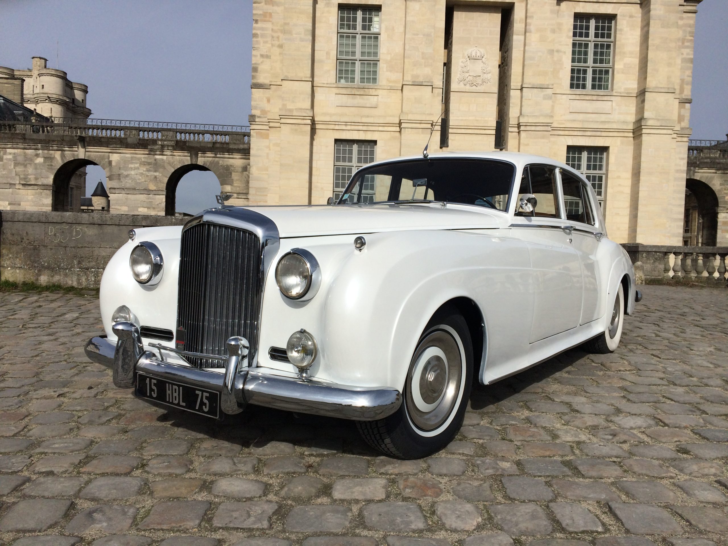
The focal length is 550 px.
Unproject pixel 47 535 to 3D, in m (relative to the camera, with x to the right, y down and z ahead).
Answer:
(-1.16, 0.96, 2.01)

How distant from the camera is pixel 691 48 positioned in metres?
19.7

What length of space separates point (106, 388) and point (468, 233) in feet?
9.11

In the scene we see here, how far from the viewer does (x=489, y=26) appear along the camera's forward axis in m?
18.9

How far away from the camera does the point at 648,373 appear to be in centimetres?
465

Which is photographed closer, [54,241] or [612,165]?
[54,241]

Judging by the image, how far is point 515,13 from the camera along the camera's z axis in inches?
723

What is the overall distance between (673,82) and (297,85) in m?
12.6

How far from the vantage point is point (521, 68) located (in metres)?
18.5

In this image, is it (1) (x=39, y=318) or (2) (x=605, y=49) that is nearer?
(1) (x=39, y=318)

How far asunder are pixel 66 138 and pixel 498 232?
28909 millimetres

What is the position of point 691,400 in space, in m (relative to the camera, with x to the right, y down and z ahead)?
(2.33, 0.91, 3.90)

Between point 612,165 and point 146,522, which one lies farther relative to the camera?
point 612,165

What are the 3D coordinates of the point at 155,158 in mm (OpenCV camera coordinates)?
(-10035, -5493, 26375)

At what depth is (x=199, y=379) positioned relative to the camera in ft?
8.29

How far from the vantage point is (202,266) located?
9.25 ft

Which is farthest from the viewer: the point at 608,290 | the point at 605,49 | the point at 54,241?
the point at 605,49

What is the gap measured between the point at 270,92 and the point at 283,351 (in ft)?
58.9

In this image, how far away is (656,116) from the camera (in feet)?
60.0

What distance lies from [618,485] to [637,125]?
1901 cm

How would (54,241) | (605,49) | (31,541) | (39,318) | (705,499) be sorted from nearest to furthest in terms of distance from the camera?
1. (31,541)
2. (705,499)
3. (39,318)
4. (54,241)
5. (605,49)

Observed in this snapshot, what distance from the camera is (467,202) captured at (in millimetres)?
3818

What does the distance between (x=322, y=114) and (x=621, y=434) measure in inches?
667
